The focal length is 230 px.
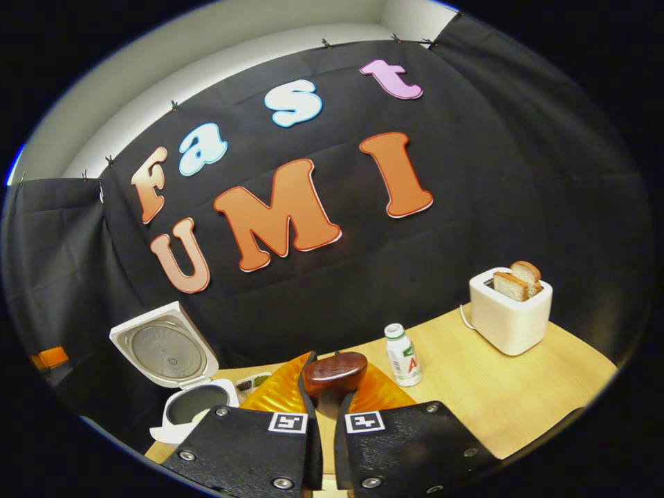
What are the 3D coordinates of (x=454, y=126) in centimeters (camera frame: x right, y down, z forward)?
(42.7, -48.4, 56.8)

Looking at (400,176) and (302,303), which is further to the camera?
(302,303)

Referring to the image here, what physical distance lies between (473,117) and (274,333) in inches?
46.16

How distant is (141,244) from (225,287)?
0.48 meters

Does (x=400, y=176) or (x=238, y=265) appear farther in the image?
(x=238, y=265)

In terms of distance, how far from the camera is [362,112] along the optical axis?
58.0 cm

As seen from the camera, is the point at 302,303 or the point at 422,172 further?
the point at 302,303

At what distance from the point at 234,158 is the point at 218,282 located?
0.49 meters

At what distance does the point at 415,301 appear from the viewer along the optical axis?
0.66 meters

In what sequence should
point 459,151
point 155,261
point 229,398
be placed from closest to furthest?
point 229,398, point 459,151, point 155,261

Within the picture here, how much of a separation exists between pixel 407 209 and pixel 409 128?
1.004 feet

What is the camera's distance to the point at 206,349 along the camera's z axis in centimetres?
37.7

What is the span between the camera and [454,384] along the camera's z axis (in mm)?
311

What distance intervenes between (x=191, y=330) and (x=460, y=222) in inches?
31.20

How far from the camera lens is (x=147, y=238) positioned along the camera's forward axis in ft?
2.25

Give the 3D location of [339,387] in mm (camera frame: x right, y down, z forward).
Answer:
(4, 74, 85)

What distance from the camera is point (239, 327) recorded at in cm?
71.7

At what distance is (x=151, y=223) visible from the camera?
67.6cm

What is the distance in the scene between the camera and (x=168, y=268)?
0.70 meters

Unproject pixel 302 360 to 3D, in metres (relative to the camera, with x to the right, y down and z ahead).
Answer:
(-0.018, 0.080, 0.124)

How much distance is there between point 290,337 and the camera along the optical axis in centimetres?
71.0

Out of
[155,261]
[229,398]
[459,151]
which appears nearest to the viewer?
[229,398]

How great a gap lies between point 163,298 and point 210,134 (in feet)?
2.54
